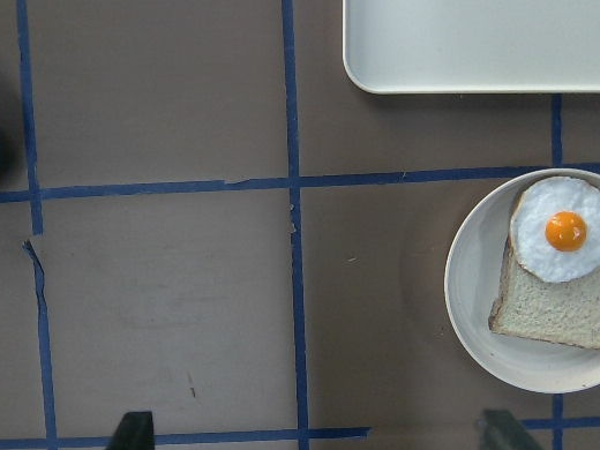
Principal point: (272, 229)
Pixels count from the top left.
What is the position of the egg relative to the gripper's fingertip point, as x, y, z in m with camera axes x right, y down, z forward?
[0.237, -0.060, 0.295]
